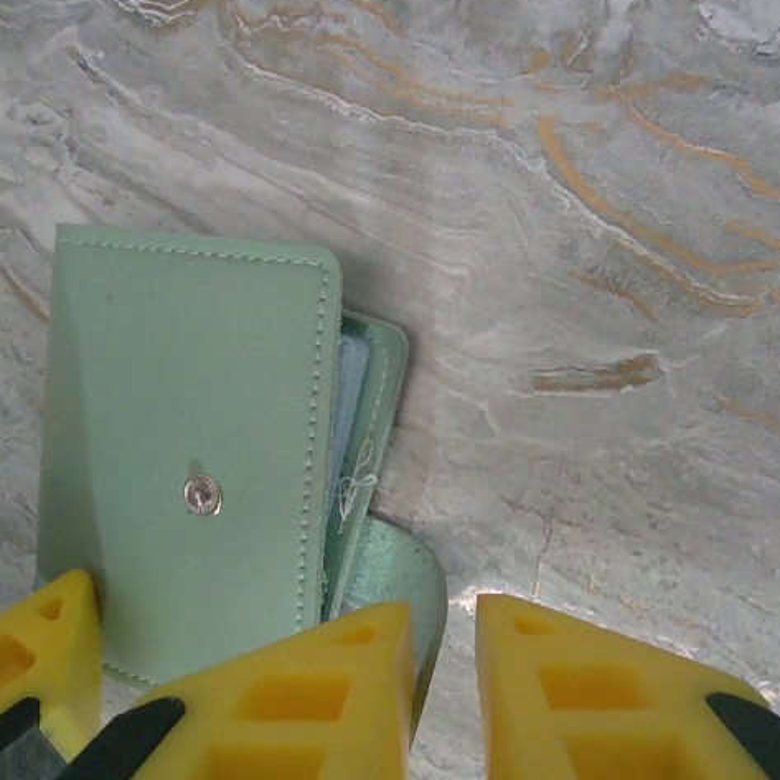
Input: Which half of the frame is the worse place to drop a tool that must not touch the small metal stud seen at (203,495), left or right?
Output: Left
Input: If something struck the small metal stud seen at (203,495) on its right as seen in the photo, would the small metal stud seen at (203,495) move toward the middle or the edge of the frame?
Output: The edge
